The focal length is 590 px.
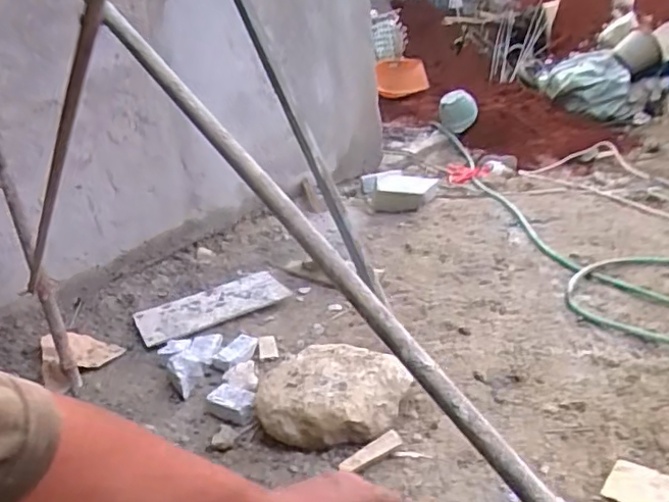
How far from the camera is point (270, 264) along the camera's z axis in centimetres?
214.5

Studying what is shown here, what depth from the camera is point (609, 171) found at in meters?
2.53

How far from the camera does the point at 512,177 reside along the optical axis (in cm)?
262.7

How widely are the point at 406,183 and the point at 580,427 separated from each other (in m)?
1.36

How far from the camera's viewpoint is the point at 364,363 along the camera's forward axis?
1.34 meters

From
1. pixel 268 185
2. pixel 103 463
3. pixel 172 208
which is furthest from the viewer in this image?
pixel 172 208

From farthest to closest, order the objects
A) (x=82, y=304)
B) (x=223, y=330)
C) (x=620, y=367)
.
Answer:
(x=82, y=304), (x=223, y=330), (x=620, y=367)

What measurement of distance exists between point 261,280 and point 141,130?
2.285 feet

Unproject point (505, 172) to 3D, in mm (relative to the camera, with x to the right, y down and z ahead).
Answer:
(747, -343, 2648)

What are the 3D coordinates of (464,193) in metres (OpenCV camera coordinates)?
(0.542, -0.241, 2.513)

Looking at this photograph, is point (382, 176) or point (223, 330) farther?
point (382, 176)

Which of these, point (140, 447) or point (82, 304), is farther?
point (82, 304)

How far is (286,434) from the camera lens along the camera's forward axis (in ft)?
4.24

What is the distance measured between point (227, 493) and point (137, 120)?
189.2 cm

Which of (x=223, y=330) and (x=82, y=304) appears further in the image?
(x=82, y=304)

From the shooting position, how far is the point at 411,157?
2925 mm

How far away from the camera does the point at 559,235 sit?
201.5 cm

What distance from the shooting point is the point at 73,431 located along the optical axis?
0.32m

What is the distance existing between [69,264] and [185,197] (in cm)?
49.0

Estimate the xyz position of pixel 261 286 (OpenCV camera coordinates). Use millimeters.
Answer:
(-244, 117, 1962)

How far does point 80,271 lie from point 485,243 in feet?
4.69

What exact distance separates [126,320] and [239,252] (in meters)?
0.51

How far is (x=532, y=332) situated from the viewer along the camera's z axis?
1.55 meters
